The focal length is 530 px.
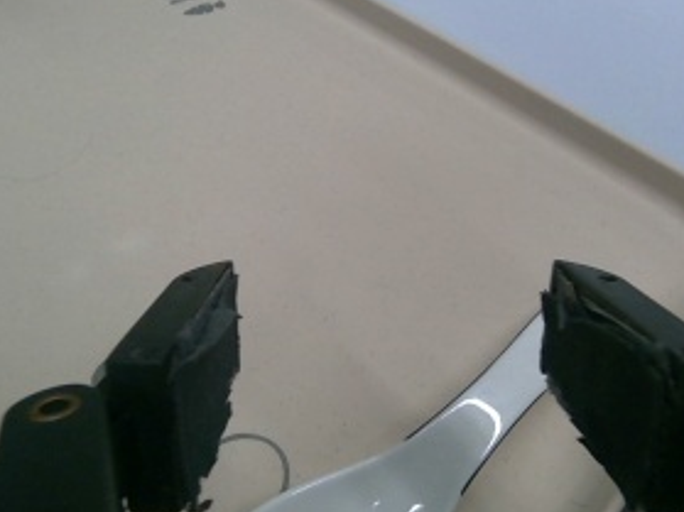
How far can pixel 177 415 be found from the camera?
69 millimetres

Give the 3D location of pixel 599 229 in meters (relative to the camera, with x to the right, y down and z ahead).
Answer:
(0.090, -0.009, 0.186)

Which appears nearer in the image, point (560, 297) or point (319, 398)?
point (560, 297)

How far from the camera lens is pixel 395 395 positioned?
15.4 centimetres

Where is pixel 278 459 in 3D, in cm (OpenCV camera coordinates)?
(-1.7, 5.6, 14.5)

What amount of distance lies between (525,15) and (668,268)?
14.8 cm

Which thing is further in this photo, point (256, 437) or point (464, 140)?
point (464, 140)

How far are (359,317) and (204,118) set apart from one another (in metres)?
0.11

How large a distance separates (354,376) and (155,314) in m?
0.09

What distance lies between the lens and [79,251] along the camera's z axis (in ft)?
0.60

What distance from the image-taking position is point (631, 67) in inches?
9.38

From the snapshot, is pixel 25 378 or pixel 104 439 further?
pixel 25 378

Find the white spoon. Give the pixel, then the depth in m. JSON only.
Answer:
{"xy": [405, 496], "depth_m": 0.138}

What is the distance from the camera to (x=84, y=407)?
6.6 cm

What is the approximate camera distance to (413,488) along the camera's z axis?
13.9 centimetres

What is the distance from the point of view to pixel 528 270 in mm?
177

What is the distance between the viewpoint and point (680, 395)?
66 millimetres
